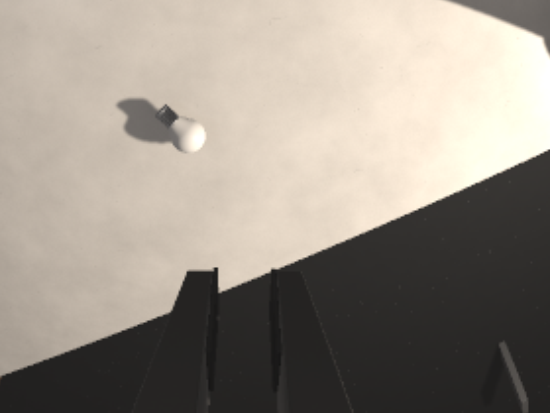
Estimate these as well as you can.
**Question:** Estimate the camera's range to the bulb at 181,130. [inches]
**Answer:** approx. 14.1 inches

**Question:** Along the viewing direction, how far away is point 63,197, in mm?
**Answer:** approx. 418 millimeters

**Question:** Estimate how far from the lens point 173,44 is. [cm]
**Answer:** approx. 34.1 centimeters

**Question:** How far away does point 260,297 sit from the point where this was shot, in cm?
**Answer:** approx. 182.6 centimeters

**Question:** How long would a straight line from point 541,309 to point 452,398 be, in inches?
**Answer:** approx. 29.8 inches

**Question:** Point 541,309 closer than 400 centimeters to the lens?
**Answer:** yep

